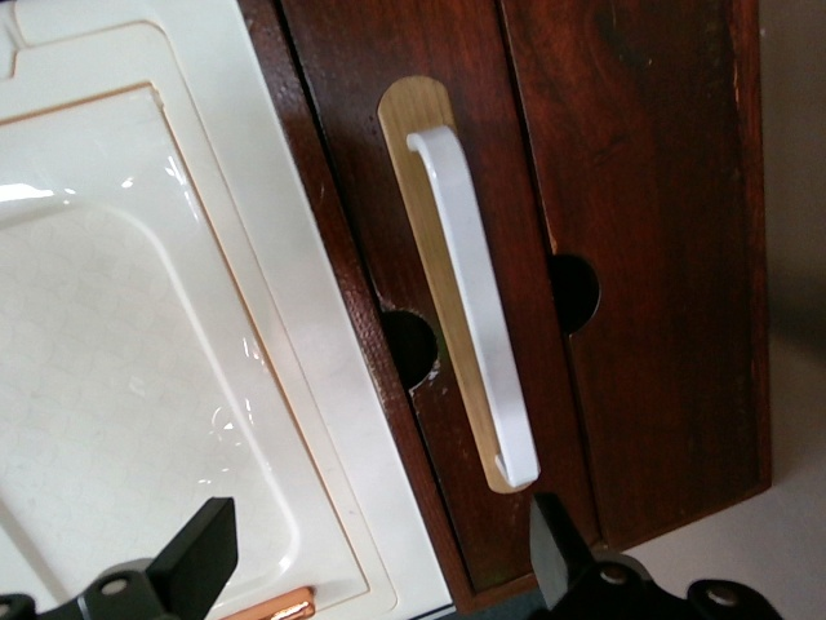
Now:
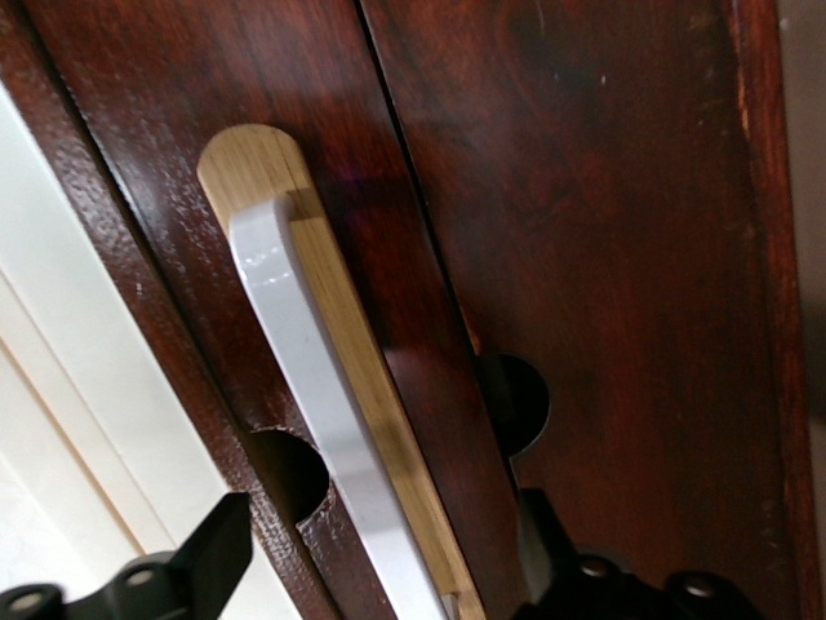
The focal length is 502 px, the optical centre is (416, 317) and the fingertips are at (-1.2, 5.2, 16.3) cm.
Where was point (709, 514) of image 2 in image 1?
[701, 385]
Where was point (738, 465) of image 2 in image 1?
[722, 348]
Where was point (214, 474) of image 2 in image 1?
[355, 345]
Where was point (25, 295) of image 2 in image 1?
[237, 195]
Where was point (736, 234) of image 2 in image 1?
[728, 175]
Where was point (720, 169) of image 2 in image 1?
[720, 129]
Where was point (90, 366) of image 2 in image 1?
[275, 253]
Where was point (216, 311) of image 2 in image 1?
[372, 215]
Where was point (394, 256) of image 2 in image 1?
[502, 179]
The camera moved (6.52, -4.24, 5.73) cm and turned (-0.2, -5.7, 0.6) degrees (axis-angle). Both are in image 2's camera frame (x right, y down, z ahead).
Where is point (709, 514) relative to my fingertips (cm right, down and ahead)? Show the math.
In image 1: (701, 385)
Lens distortion: small
With the camera's turn undone = (701, 385) rotated by (0.2, 5.7, -0.6) degrees = (772, 384)
Disparity in y = 384 - 514 = -130 px
Pixels from centre = 384 - 317 = 67 px
Depth = (focal length * move down - pixels from centre * move ahead) / disparity = (502 * (-4.24) - 67 * 5.73) / (-130) = (-2128.48 - 383.91) / (-130) = -2512.39 / (-130) = 19.3 cm
Right of the camera = (x - centre x) * depth / focal length = (709 - 416) * 19.3 / 502 = 11.3 cm
Down from the camera = (y - centre y) * depth / focal length = (514 - 317) * 19.3 / 502 = 7.6 cm
Offset = (right, down, depth) - fingertips = (11.3, 7.6, 19.3) - (-1.2, 5.2, 16.3) = (12.5, 2.4, 3.0) cm
Between the fingers? no
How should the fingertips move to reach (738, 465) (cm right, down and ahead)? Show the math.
In image 1: (722, 348)
Lens distortion: small
With the camera's turn undone = (722, 348) rotated by (0.2, 5.7, -0.6) degrees = (795, 345)
Disparity in y = 345 - 465 = -120 px
Pixels from centre = 345 - 317 = 28 px
Depth = (focal length * move down - pixels from centre * move ahead) / disparity = (502 * (-4.24) - 28 * 5.73) / (-120) = (-2128.48 - 160.44) / (-120) = -2288.92 / (-120) = 19.1 cm
Right of the camera ~ 12.4 cm
Down from the camera ~ 5.7 cm
Offset = (right, down, depth) - fingertips = (12.4, 5.7, 19.1) - (-1.2, 5.2, 16.3) = (13.6, 0.5, 2.8) cm
Between the fingers? no
